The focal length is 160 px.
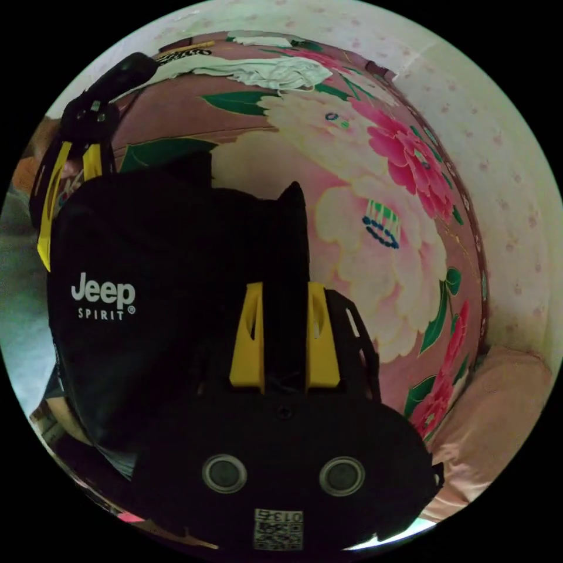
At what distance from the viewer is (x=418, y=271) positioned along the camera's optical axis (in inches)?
14.05

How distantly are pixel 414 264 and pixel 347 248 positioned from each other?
24.0cm

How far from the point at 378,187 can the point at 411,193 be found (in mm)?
176

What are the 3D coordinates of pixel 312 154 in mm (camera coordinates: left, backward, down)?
(-66, -287, -290)

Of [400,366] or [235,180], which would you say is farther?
[400,366]

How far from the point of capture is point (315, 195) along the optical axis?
0.282 m

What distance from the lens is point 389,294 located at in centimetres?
32.2

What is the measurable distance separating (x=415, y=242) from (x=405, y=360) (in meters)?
0.326

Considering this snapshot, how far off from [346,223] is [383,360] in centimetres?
31.9

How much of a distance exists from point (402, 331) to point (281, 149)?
0.502 metres

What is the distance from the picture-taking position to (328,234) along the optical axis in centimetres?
28.6

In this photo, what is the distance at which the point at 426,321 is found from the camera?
364 mm

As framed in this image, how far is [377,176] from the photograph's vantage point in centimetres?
33.5

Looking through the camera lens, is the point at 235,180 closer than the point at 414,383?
Yes

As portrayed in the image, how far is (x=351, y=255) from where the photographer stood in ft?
0.977

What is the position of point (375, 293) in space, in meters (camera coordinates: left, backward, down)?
(-0.194, -0.310, 0.015)

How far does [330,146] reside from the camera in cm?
30.1

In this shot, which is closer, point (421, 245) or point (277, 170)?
point (277, 170)

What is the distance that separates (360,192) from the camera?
315 millimetres

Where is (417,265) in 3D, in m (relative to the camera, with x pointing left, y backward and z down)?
(-0.374, -0.357, -0.058)

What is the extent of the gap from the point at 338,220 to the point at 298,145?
0.198m
